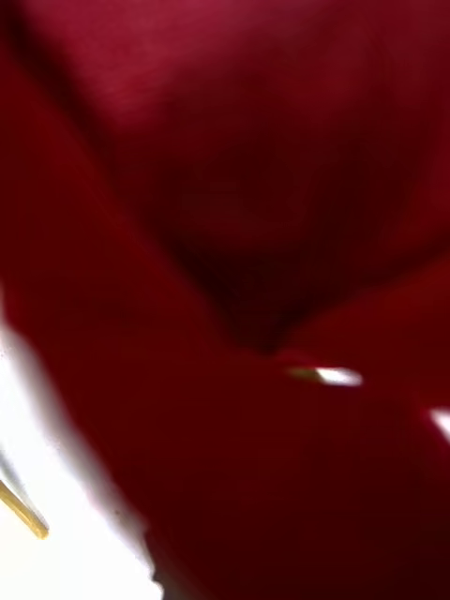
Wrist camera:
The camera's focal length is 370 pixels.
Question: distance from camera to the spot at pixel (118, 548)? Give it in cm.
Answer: 11.3 cm.

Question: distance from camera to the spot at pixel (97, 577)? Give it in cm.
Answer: 11.6 cm.

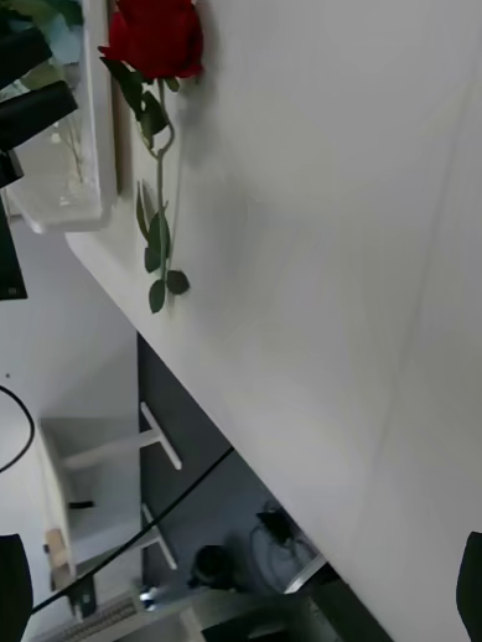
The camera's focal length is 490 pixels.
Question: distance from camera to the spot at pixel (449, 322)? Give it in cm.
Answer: 25.9 cm.

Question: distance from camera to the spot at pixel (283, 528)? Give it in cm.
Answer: 202.0 cm.

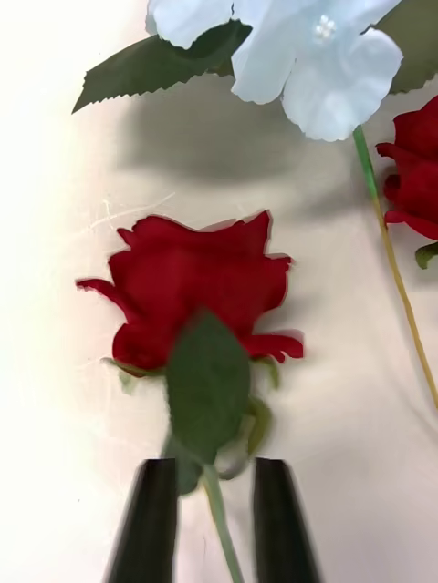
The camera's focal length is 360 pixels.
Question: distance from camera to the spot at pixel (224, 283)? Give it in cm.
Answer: 15.7 cm.

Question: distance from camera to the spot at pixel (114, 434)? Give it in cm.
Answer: 18.5 cm.

